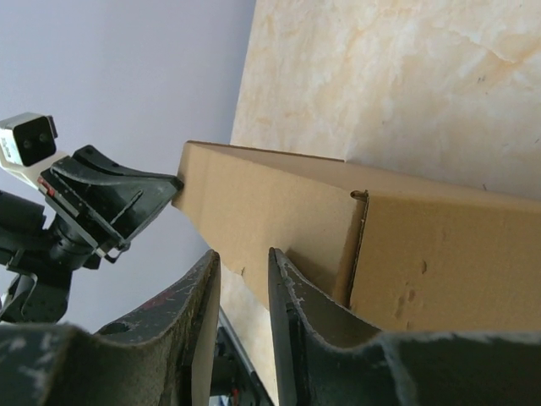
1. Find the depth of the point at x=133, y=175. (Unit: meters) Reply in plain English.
The point at x=133, y=175 appears at a camera distance of 0.331 m.
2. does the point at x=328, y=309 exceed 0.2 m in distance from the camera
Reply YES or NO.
NO.
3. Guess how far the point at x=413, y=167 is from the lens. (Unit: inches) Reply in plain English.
In camera coordinates, the point at x=413, y=167 has a depth of 12.9 in.
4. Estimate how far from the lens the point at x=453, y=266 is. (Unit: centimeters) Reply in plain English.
The z-distance from the camera to the point at x=453, y=266 is 13.4 cm.
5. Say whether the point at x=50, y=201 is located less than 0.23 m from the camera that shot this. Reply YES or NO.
NO.
